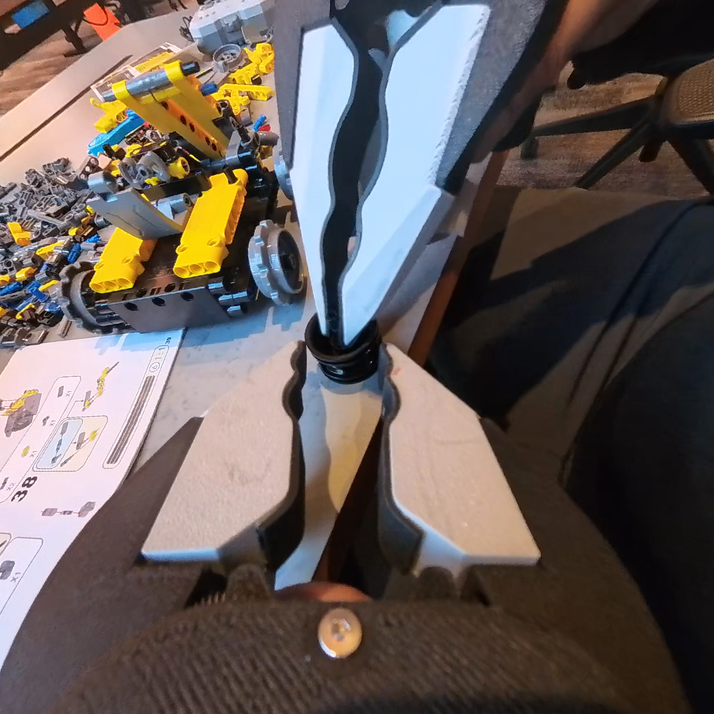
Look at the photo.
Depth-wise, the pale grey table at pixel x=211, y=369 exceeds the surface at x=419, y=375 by 69 millimeters.
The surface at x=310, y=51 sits 127 millimeters from the camera.
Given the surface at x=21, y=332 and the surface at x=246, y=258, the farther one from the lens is the surface at x=21, y=332.
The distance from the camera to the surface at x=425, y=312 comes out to 170 millimeters.
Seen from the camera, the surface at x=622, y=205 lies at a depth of 284 millimeters.
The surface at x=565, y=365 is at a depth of 230 millimeters.
